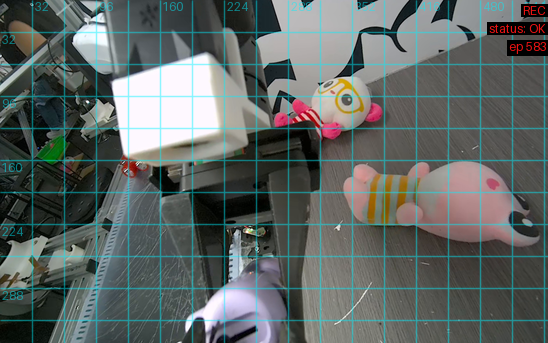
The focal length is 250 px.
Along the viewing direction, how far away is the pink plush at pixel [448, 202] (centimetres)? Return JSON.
{"result_cm": 33.0}

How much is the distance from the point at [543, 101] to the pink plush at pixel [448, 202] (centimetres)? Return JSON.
{"result_cm": 28.2}

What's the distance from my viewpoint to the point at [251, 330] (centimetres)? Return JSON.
{"result_cm": 9.8}

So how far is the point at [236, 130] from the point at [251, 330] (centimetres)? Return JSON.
{"result_cm": 7.4}

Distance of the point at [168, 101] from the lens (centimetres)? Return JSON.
{"result_cm": 6.6}

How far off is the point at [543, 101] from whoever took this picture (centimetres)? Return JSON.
{"result_cm": 45.4}

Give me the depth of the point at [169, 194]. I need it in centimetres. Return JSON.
{"result_cm": 15.7}

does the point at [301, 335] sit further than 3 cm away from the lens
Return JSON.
{"result": true}

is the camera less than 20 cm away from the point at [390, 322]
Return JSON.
{"result": false}

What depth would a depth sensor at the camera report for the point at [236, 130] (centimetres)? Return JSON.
{"result_cm": 7.6}

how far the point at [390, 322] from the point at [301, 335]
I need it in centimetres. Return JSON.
{"result_cm": 33.5}

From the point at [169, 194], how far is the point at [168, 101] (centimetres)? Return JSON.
{"result_cm": 10.3}

